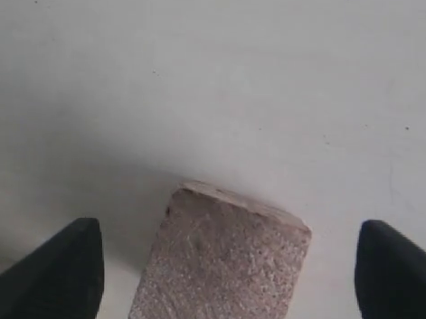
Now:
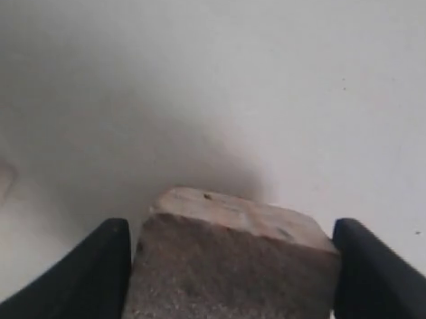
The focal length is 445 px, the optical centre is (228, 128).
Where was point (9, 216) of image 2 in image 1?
hidden
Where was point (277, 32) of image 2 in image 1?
[264, 110]
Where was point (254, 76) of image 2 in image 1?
[254, 147]
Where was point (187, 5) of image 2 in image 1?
[191, 106]
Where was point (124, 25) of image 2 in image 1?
[148, 132]
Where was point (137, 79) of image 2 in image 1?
[165, 170]
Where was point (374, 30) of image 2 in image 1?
[340, 91]
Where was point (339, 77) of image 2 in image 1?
[321, 133]
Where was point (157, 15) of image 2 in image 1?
[171, 119]
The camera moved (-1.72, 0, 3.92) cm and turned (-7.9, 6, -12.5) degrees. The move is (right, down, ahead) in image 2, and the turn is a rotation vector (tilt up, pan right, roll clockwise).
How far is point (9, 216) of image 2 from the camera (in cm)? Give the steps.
Same point in image 1: hidden, so can't triangulate
Depth by eye ≈ 15.7 cm
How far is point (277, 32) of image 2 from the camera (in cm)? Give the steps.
Same point in image 1: (264, 110)
Lens distortion: small
Corrected for the turn = (264, 110) rotated by (7.9, -6, 12.5) degrees = (228, 52)
Parallax in x = 228 − 277 = -49 px
Pixels from centre = 228 − 228 = 0 px
Depth = (focal length × move right − pixels from centre × move ahead) / parallax = (445 × (-1.72) − 0 × 3.92) / (-49) = (-765.4 − 0) / (-49) = -765.4 / (-49) = 15.6 cm
